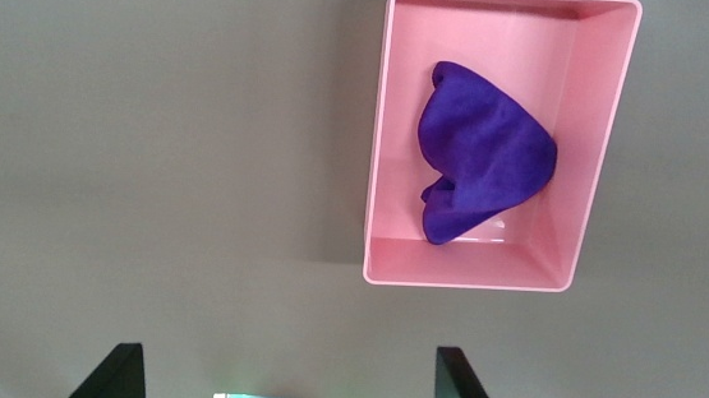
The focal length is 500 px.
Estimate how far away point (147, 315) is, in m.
0.685
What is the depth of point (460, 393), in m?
0.120
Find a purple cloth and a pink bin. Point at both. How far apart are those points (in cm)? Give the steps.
Purple cloth: at (491, 149), depth ≈ 57.1 cm
Pink bin: at (556, 50), depth ≈ 57.1 cm
Offset across the image ≈ 13.9 cm
Depth offset = 57.1 - 57.1 = 0.0 cm
Straight-line distance = √(offset across the image² + depth offset²) = √(13.9² + 0.0²) = 13.9 cm
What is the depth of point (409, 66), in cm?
57.5
